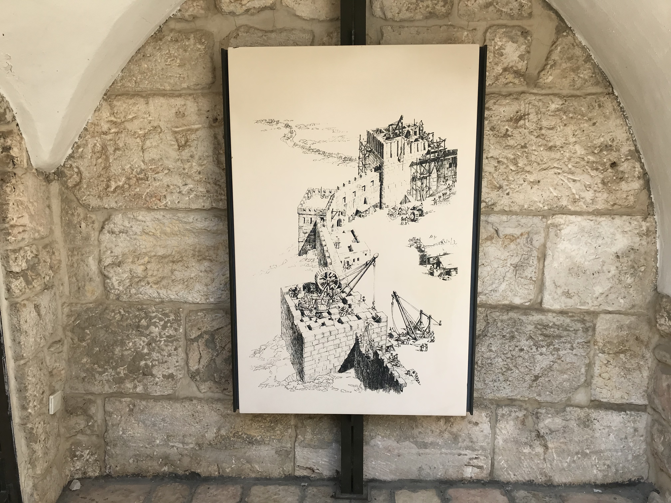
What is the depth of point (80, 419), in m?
2.605
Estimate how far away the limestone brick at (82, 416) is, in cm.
268.0
